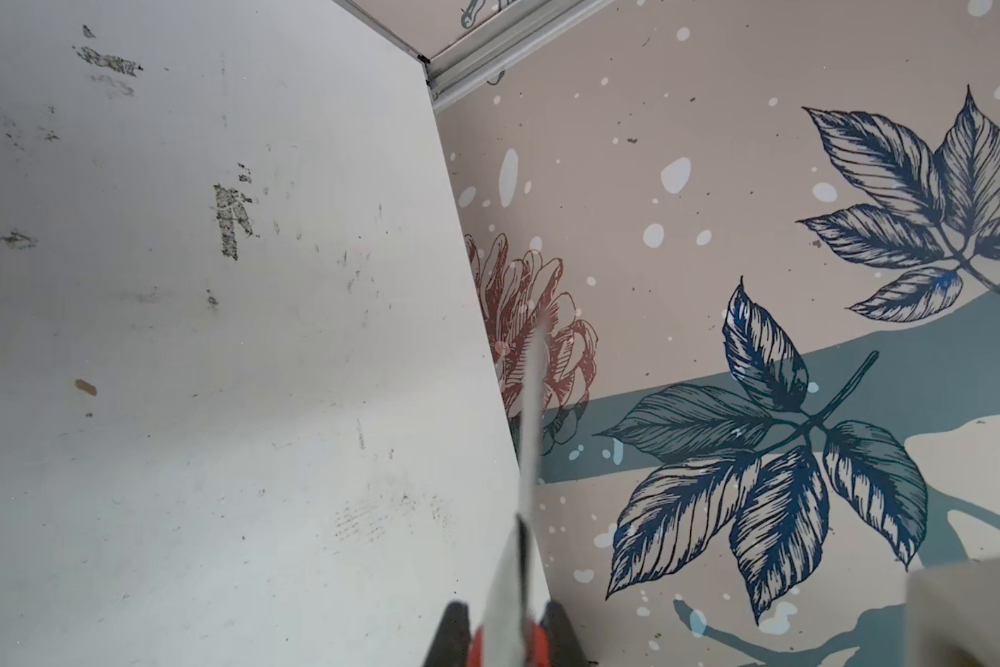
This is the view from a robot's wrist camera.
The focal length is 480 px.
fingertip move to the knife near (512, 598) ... Right: 3 millimeters, up: 8 millimeters and back: 1 millimeter
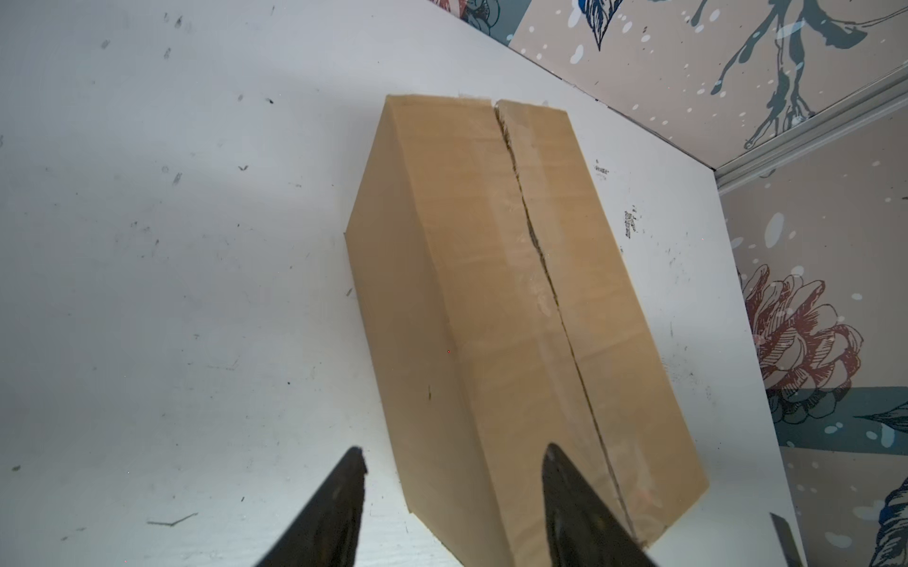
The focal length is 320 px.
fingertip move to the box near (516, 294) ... Right: 34 millimeters, up: 8 millimeters and forward: 77 millimeters
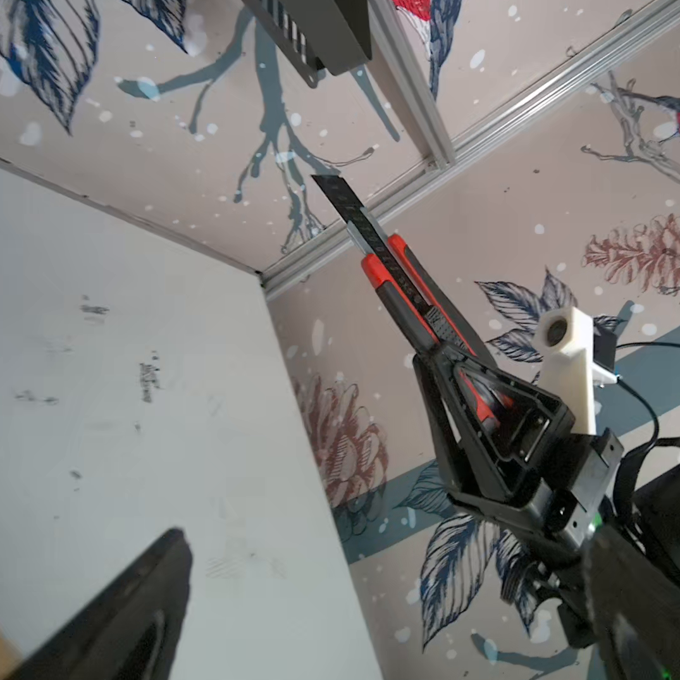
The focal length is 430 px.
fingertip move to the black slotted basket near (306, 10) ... Left: 54 millimeters, up: 126 millimeters and forward: 313 millimeters
